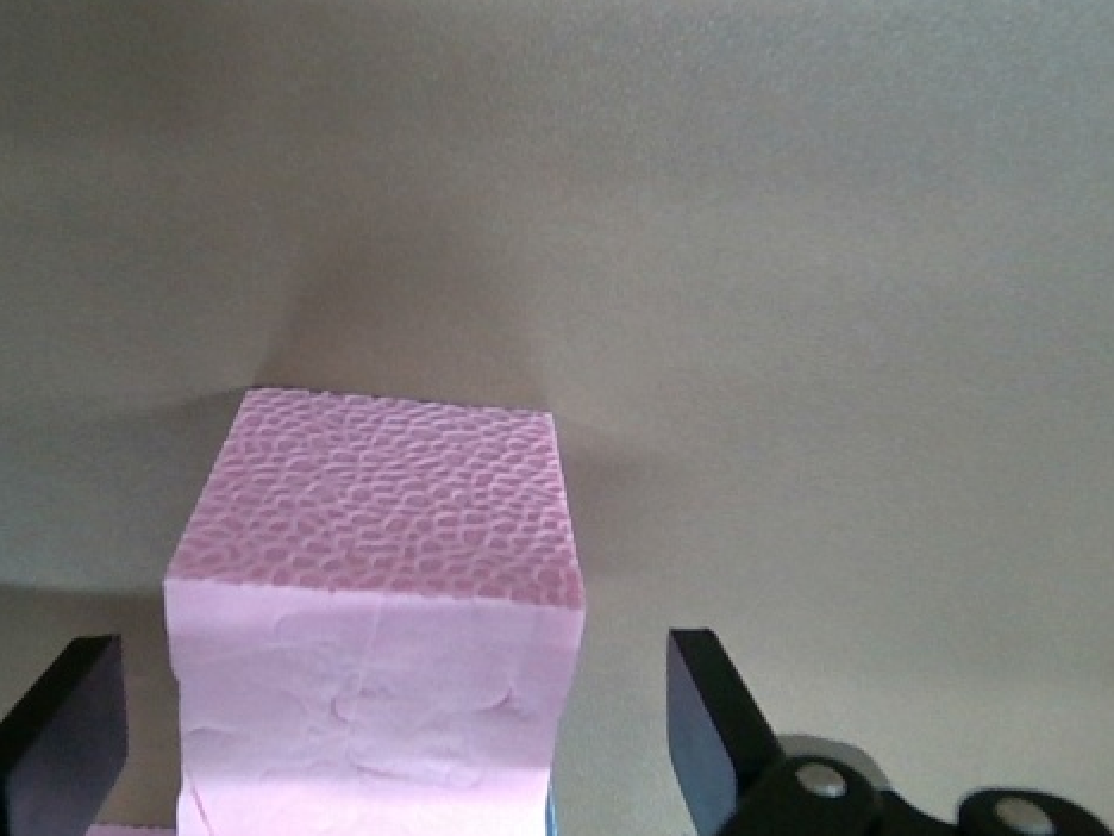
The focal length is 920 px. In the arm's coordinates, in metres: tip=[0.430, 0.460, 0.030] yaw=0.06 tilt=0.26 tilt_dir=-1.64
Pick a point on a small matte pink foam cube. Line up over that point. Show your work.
Small matte pink foam cube: at (377, 653)
Where the gripper would land: (397, 648)
Error right in the image ≈ 0.000 m
Error up in the image ≈ 0.023 m
Image right, in the arm's axes = (cos(yaw), sin(yaw)) = (cos(0.06), sin(0.06)) = (0.998, 0.060)
Image up, in the arm's axes = (-sin(yaw), cos(yaw)) = (-0.060, 0.998)
Move = error right × image right + error up × image up = 0.000 × (0.998, 0.060) + 0.023 × (-0.060, 0.998) = (-0.001, 0.023) m
New position = tip + move = (0.430, 0.460) + (-0.001, 0.023) = (0.429, 0.483) m
Distance to move = √((-0.001)² + 0.023²) = 0.023 m
Lined up to begin with (within 0.02 m)? 0.023 ≥ 0.02, so no
